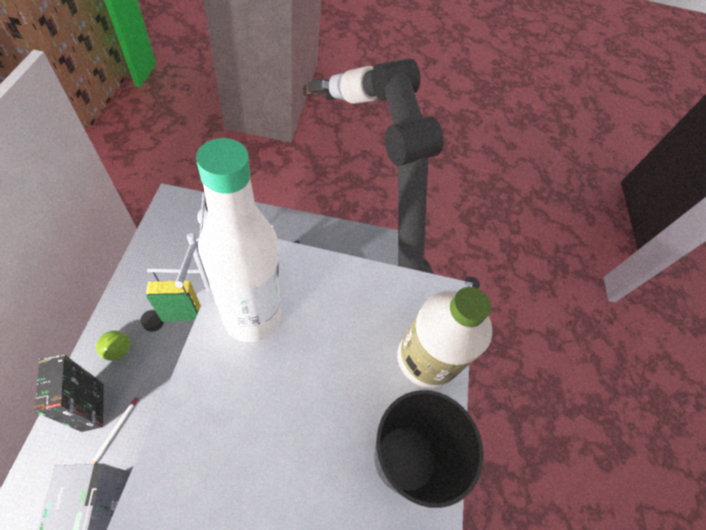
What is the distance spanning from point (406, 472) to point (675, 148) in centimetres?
264.6

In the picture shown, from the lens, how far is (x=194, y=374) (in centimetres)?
41.2

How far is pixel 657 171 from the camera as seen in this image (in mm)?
2377

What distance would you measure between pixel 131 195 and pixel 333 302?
6.832 ft

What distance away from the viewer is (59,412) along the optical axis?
684 mm

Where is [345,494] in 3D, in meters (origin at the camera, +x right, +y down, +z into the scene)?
(-0.007, 0.202, 0.375)

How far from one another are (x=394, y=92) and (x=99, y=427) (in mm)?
830

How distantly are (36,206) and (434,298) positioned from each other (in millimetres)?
935

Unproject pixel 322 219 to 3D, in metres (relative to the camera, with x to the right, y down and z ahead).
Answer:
(-0.081, -0.121, 1.132)

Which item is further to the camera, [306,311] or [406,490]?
[306,311]

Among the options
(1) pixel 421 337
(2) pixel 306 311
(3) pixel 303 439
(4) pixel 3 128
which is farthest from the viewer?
(4) pixel 3 128

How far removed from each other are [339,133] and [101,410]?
83.78 inches

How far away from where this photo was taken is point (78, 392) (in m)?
0.735

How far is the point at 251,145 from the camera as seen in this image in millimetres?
2466

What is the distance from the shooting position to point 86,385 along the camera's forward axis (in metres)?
0.768

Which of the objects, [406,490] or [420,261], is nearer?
[406,490]

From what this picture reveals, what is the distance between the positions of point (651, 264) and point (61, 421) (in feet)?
7.370

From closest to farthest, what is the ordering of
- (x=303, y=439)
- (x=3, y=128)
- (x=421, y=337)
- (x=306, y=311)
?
(x=421, y=337)
(x=303, y=439)
(x=306, y=311)
(x=3, y=128)

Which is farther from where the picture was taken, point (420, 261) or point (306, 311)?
point (420, 261)

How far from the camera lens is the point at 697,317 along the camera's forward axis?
222.6 centimetres

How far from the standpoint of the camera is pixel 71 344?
1130mm

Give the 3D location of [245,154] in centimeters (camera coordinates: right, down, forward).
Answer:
(-6.5, -6.7, 25.8)

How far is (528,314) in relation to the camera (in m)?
2.110
